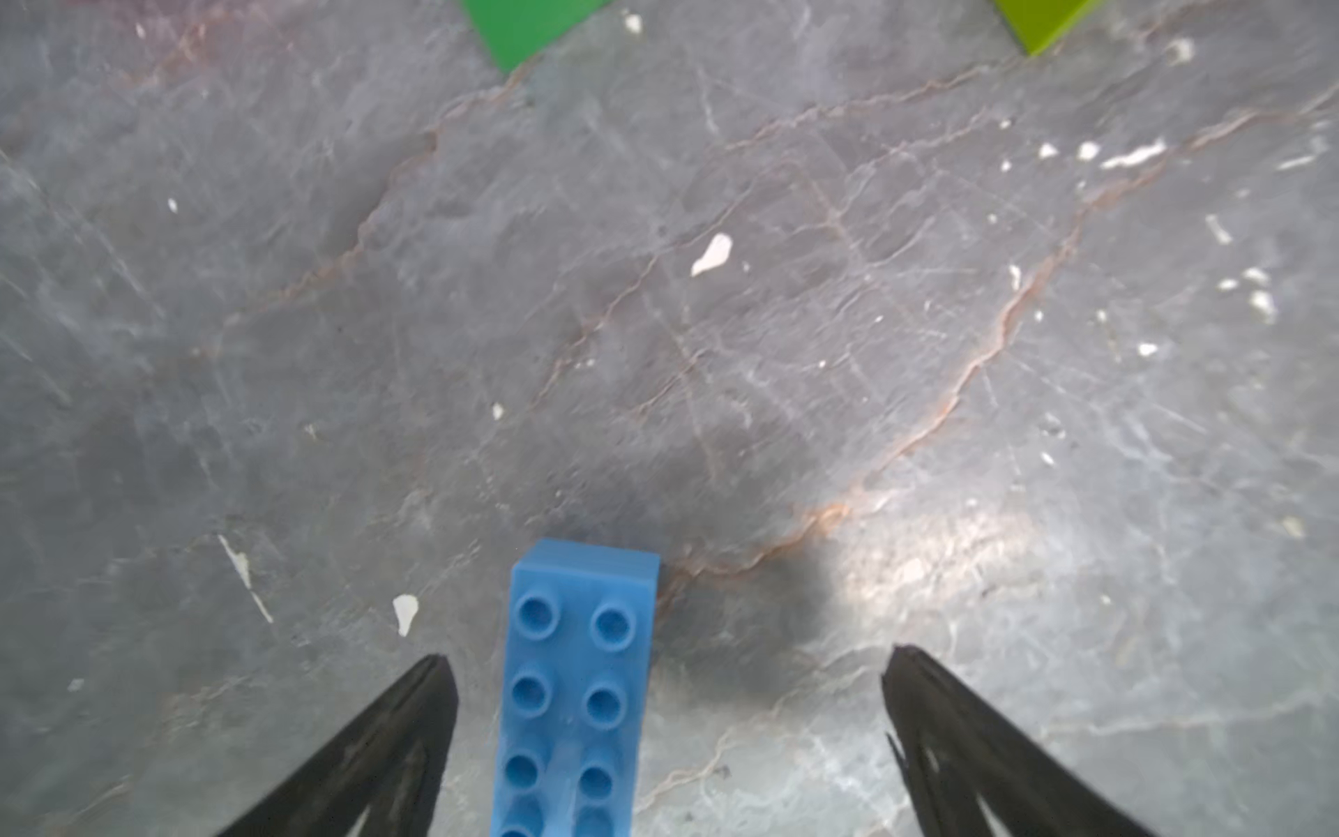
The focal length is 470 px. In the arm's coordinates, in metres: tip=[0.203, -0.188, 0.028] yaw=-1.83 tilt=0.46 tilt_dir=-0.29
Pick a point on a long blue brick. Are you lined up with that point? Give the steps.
Long blue brick: pixel (573, 689)
Where the gripper would land: (664, 630)
Offset right in the image ~ -0.020 m
Offset up in the image ~ -0.002 m
Image right, in the arm's axes = (cos(yaw), sin(yaw)) = (cos(-1.83), sin(-1.83)) = (-0.256, -0.967)
Image up, in the arm's axes = (-sin(yaw), cos(yaw)) = (0.967, -0.256)
Move = offset right * image right + offset up * image up = -0.020 * (-0.256, -0.967) + (-0.002) * (0.967, -0.256) = (0.003, 0.020) m
New position = tip + move = (0.203, -0.188) + (0.003, 0.020) = (0.206, -0.168) m
Length of the move = sqrt(0.003**2 + 0.020**2) = 0.02022 m
Lined up (within 0.02 m)? 0.02022 >= 0.02, so no
